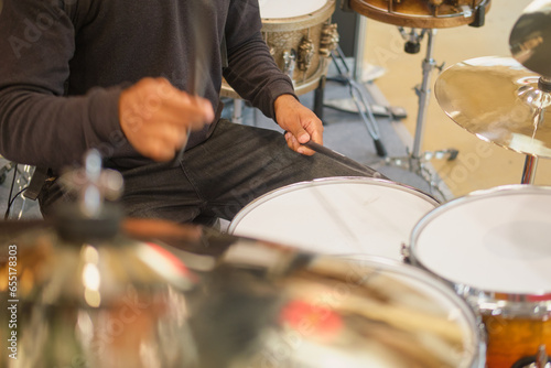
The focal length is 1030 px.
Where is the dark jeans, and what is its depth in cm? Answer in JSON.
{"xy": [219, 175], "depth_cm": 193.7}
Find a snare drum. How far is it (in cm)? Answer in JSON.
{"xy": [336, 215], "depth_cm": 175.4}
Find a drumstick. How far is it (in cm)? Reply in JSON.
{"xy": [343, 160], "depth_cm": 190.1}
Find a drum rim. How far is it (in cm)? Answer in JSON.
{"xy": [325, 181], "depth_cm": 182.3}
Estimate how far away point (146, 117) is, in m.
1.539
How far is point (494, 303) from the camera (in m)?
1.441
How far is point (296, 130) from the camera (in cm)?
192.9
